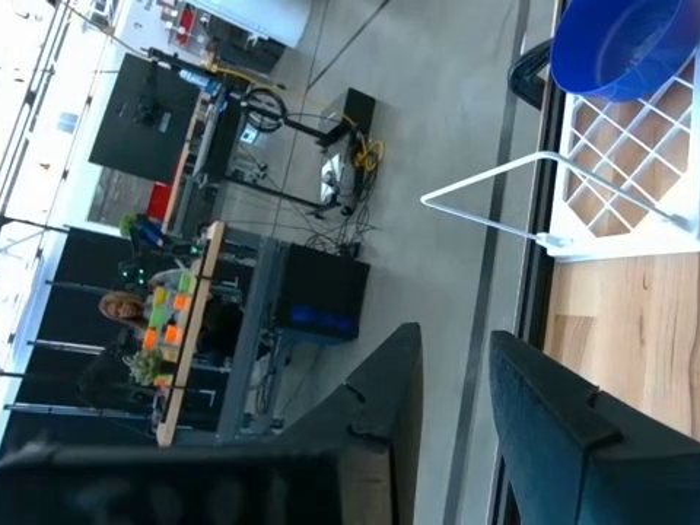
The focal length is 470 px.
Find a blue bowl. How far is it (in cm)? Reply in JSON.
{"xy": [624, 43], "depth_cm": 39.4}
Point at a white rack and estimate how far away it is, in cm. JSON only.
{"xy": [638, 155], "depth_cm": 36.3}
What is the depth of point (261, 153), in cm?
387.9
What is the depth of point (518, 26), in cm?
205.9
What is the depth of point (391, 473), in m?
0.06
